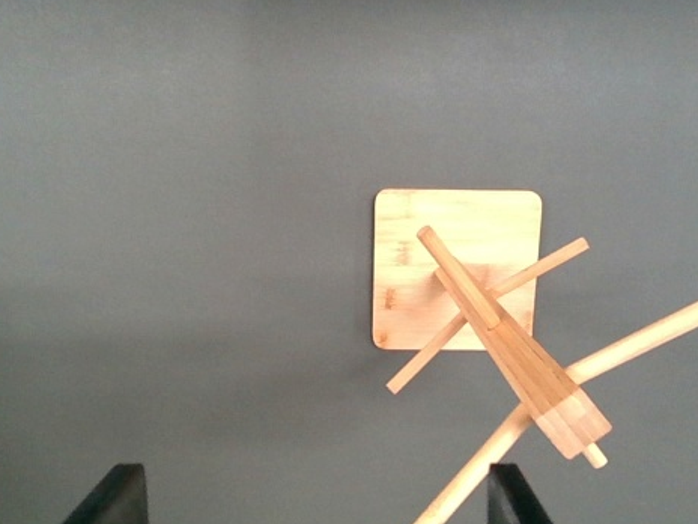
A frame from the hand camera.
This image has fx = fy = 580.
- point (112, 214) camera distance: 22.6 inches
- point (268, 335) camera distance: 23.4 inches
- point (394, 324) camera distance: 22.9 inches
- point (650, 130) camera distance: 21.9 inches
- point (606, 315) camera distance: 23.2 inches
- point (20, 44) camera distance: 21.5 inches
